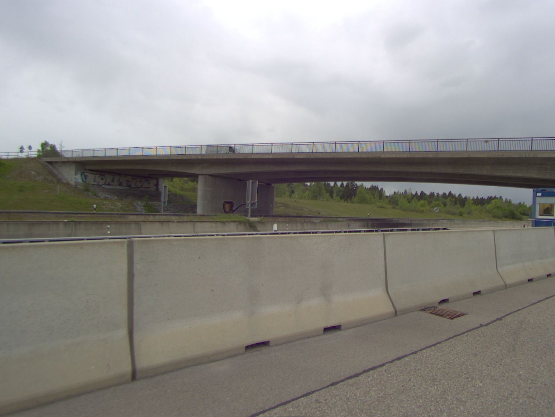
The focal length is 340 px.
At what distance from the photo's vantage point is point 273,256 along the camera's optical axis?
156 inches

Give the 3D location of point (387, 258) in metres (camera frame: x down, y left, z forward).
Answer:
(0.72, -1.66, 5.07)

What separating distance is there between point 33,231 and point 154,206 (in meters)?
30.9

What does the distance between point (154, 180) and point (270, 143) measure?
32.9 meters

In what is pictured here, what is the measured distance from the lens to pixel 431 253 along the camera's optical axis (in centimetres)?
570

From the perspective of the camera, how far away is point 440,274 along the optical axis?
18.9 ft

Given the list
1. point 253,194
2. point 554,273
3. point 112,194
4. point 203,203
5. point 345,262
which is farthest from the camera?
point 112,194

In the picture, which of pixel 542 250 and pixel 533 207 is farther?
pixel 533 207

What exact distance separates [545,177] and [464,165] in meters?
6.62

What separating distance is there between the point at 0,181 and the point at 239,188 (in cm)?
3055

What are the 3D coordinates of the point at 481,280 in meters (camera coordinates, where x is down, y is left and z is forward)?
(1.33, -3.92, 6.36)

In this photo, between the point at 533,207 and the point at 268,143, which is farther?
the point at 268,143

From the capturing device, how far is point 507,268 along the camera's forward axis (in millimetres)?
7179

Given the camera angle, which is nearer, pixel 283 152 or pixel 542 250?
pixel 542 250

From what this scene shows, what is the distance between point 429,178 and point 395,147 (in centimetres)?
1261

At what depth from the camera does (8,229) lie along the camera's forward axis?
54.5ft

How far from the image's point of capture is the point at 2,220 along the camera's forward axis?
16.8 meters

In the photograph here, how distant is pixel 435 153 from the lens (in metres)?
31.6

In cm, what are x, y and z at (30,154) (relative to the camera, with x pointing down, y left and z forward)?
(-837, 3983, 5725)

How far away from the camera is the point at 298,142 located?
3761 centimetres

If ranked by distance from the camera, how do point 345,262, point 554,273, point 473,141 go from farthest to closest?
point 473,141 → point 554,273 → point 345,262

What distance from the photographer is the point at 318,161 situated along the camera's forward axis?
38719 millimetres

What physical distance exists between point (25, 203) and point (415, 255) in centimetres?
4265
